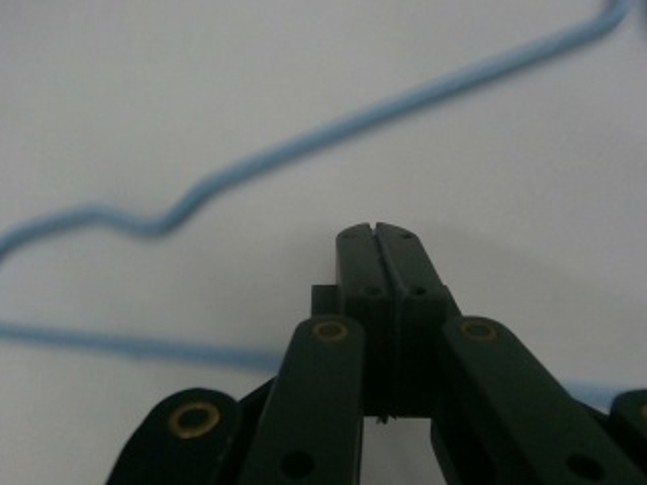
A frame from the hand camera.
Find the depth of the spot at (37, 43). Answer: Its depth is about 0.160 meters.
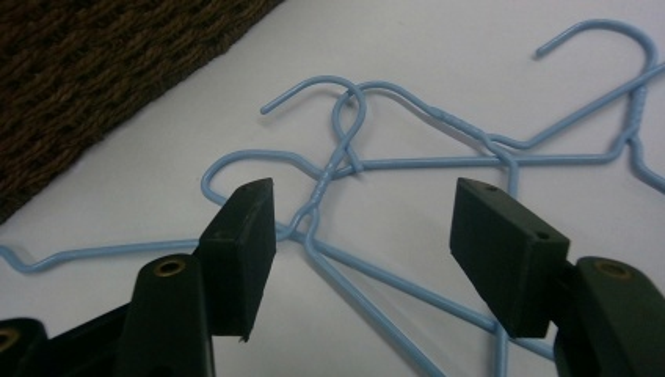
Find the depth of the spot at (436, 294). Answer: Its depth is about 0.153 meters.
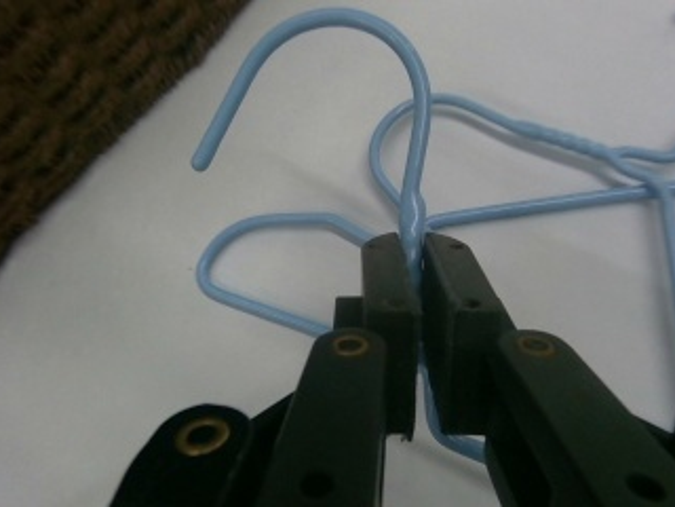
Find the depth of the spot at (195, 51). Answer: Its depth is about 0.212 meters.
